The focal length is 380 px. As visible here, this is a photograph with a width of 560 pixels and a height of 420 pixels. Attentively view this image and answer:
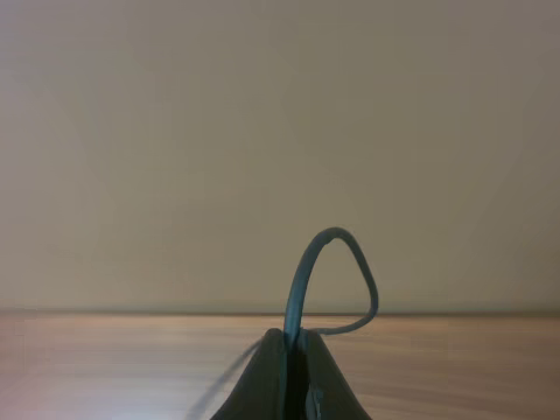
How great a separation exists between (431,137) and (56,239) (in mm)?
497

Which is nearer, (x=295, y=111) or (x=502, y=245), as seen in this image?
(x=295, y=111)

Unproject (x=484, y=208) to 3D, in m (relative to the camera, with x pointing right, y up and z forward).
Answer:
(0.194, 0.002, 0.349)

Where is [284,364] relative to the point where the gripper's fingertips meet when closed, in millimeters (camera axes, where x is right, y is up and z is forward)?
(-3, 4, -20)

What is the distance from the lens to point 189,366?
20.28 inches

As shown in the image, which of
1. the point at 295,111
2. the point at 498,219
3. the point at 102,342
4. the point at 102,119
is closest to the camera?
the point at 295,111

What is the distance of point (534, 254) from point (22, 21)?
0.524m

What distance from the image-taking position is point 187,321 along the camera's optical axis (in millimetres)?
574

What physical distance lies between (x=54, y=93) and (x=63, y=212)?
0.174m

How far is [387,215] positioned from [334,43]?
177mm

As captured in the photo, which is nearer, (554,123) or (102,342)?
(554,123)

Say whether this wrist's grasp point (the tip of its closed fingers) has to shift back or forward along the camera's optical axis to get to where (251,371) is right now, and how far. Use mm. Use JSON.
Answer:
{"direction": "back", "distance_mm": 26}

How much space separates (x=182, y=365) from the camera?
0.520 m

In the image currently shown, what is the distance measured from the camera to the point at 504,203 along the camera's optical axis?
0.341 m

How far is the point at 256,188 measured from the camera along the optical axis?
15.49 inches

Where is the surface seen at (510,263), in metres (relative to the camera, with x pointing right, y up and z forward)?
(0.244, -0.056, 0.389)

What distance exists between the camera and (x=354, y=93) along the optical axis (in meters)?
0.305

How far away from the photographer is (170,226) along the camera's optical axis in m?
0.464

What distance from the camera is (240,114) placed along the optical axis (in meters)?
0.341

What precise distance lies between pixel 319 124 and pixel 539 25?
0.172 meters

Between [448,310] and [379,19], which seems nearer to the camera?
[379,19]

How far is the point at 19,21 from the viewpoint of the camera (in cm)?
32.8

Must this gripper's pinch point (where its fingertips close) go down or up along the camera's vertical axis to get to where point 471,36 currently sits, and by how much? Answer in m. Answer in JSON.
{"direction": "up", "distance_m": 0.157}

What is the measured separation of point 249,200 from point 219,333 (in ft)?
0.777

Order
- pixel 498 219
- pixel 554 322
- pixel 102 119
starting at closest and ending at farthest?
pixel 498 219
pixel 102 119
pixel 554 322

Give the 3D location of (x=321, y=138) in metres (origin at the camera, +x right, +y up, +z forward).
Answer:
(0.038, 0.064, 0.338)

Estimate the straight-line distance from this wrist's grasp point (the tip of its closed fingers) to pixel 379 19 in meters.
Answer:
0.251
